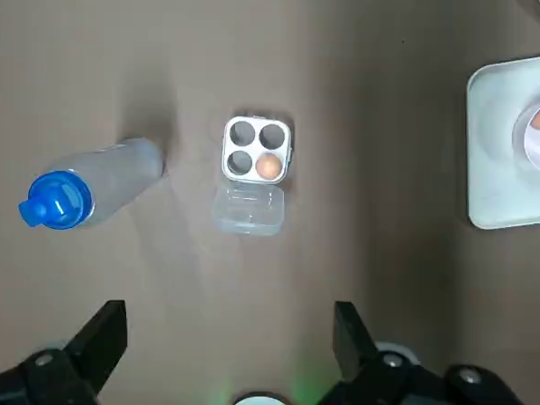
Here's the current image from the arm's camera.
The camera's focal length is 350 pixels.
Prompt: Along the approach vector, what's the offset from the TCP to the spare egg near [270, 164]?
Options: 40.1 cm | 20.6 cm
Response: 40.1 cm

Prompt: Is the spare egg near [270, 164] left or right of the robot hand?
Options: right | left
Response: right

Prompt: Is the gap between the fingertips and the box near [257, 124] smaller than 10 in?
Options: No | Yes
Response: No

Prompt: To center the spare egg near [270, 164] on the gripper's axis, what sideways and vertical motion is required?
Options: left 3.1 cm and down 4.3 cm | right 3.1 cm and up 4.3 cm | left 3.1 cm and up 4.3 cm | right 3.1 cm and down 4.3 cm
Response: right 3.1 cm and up 4.3 cm

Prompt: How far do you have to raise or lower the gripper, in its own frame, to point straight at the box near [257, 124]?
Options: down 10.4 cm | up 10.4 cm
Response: up 10.4 cm

